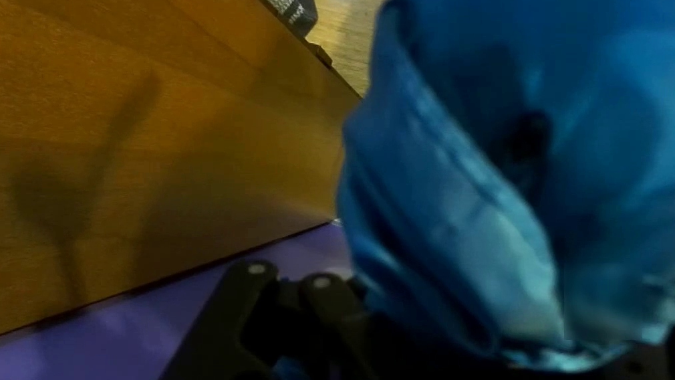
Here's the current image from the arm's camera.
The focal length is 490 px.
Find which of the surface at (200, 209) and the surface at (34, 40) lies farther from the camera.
the surface at (200, 209)
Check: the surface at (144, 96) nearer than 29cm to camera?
no
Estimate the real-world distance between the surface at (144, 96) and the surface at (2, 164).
about 15.7cm
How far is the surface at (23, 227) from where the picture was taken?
about 39.3cm
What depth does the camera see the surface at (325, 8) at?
about 206.5cm
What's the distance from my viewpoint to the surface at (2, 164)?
about 35.5cm
